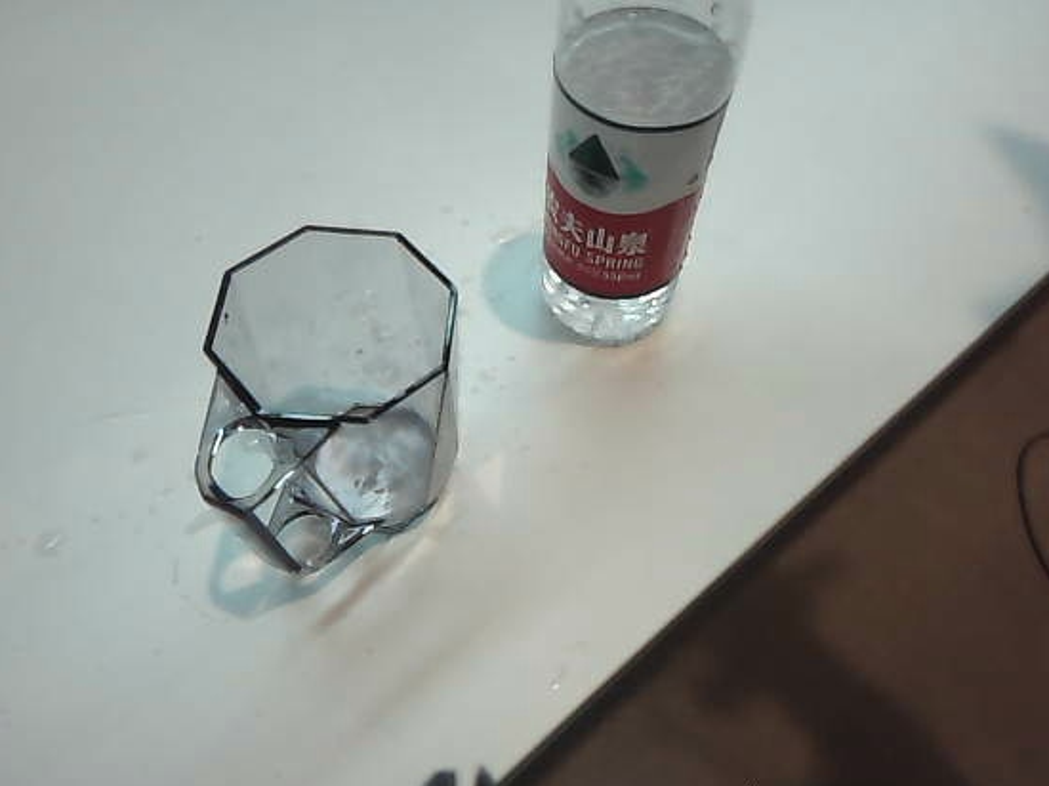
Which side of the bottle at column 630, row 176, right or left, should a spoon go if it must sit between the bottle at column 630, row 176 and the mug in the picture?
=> Left
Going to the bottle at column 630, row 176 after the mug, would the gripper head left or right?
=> Right
